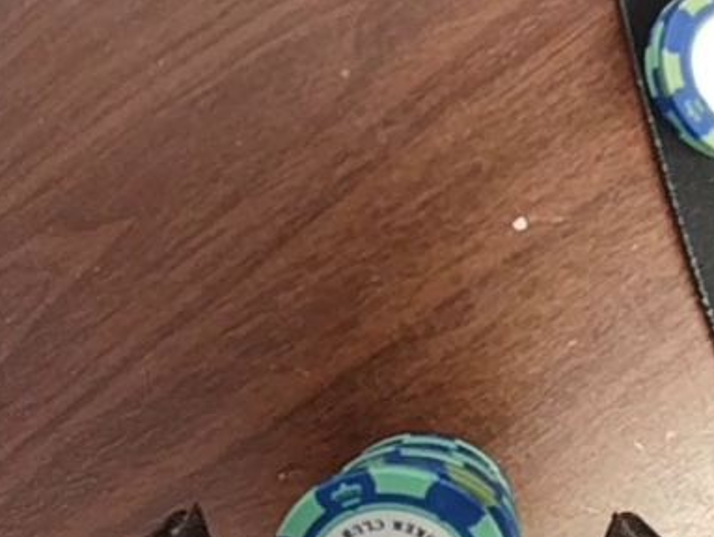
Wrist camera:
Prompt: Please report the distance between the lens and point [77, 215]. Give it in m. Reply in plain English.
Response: Point [77, 215] appears at a camera distance of 0.138 m.

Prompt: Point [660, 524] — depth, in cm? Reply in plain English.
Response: From the viewpoint of this photo, point [660, 524] is 12.4 cm away.

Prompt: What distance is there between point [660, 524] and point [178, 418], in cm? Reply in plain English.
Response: The real-world distance between point [660, 524] and point [178, 418] is approximately 11.2 cm.

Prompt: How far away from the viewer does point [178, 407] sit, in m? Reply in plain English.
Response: Point [178, 407] sits 0.135 m from the camera.

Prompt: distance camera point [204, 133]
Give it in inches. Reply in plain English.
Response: The distance from the camera to point [204, 133] is 5.3 in.

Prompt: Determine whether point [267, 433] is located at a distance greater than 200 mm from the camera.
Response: no

